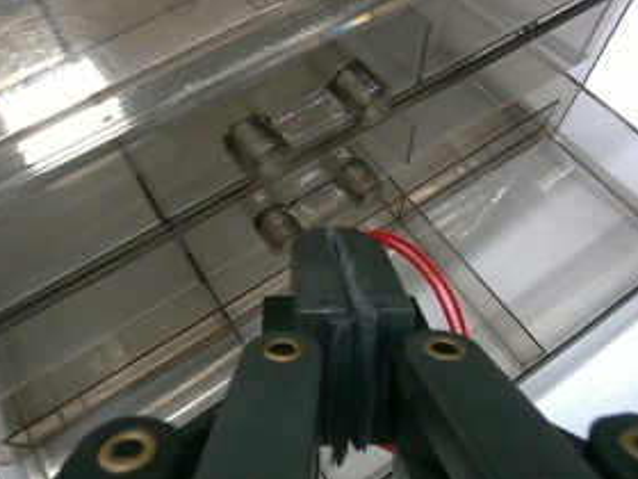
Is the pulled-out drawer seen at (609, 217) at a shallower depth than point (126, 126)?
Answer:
No
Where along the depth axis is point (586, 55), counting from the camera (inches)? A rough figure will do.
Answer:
7 inches
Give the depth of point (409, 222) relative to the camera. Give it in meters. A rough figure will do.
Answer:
0.19 meters
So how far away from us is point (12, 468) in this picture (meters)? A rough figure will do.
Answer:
0.15 meters
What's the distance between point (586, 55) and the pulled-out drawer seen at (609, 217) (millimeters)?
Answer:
60 millimeters
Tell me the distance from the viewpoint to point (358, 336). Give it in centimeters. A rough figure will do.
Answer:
8 centimeters
